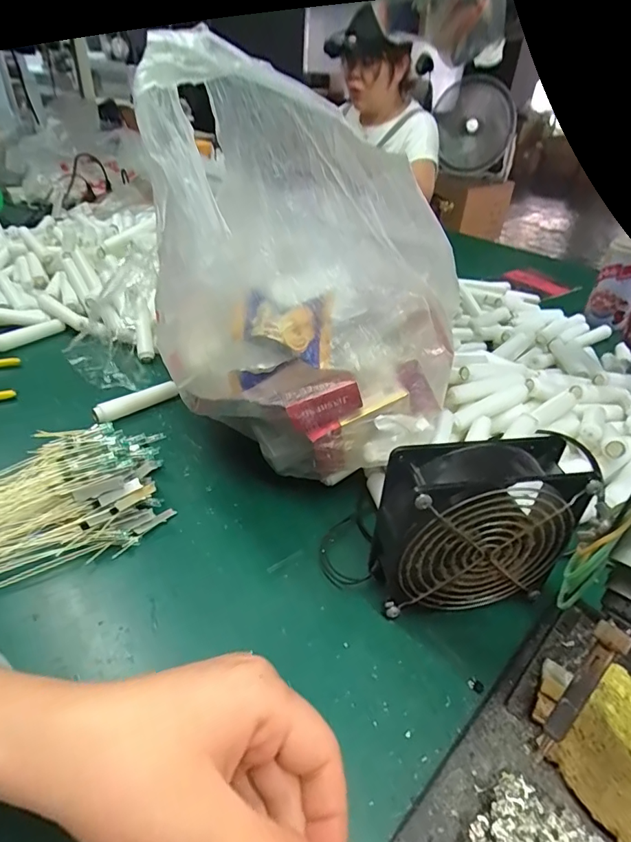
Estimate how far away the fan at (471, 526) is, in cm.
30.4
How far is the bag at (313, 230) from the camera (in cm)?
33.5
